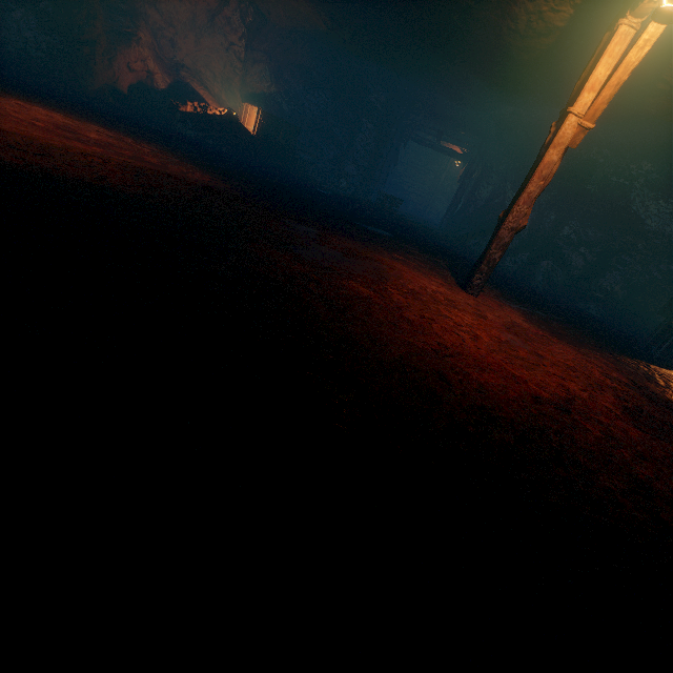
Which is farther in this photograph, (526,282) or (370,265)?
(526,282)

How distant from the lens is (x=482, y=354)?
10.9 ft

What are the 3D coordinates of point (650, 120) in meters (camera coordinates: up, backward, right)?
(5.33, -8.30, 7.74)

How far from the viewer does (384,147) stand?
16.5 m

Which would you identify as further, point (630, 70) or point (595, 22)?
point (595, 22)

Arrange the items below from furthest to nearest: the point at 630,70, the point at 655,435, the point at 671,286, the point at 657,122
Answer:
the point at 671,286
the point at 657,122
the point at 630,70
the point at 655,435

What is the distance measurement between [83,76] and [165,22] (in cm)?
437

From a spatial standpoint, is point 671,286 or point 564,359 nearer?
point 564,359

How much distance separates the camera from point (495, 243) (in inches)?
220

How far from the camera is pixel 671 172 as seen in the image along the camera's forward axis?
9.85m

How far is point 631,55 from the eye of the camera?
4.17 meters

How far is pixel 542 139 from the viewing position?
39.2ft

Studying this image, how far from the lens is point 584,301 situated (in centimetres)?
1104

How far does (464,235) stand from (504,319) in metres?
10.4

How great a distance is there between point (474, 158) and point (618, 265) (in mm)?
8172

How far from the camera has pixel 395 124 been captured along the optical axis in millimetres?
15969

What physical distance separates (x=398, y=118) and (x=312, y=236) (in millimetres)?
14324

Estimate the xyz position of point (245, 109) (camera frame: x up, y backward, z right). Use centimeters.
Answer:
(944, -1402, -379)

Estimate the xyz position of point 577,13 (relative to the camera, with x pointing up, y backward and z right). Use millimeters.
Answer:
(5788, -6023, 4320)

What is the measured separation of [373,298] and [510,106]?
13298 millimetres

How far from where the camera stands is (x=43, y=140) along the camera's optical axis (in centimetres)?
382

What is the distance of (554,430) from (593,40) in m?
8.36

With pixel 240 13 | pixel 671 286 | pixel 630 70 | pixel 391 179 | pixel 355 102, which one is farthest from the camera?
pixel 391 179
